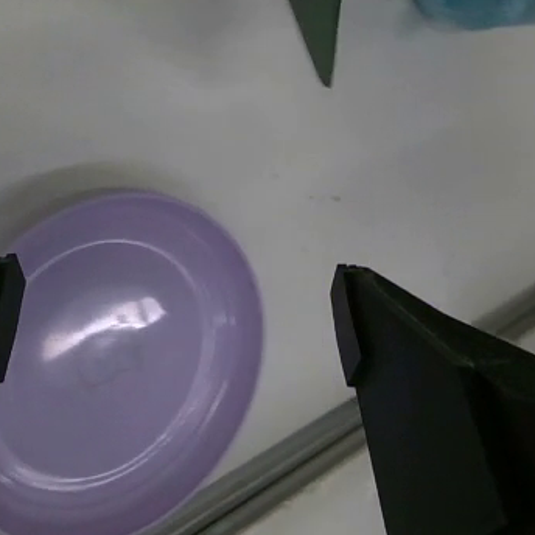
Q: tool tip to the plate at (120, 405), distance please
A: 9.3 in.
